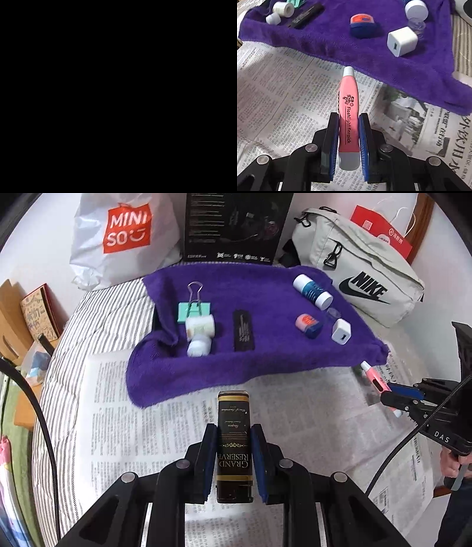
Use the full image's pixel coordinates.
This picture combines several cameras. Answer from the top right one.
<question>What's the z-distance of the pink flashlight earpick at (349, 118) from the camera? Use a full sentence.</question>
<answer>Along the camera's viewing axis, the pink flashlight earpick at (349, 118) is 0.120 m out.</answer>
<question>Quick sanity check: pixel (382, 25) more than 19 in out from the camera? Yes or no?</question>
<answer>No.</answer>
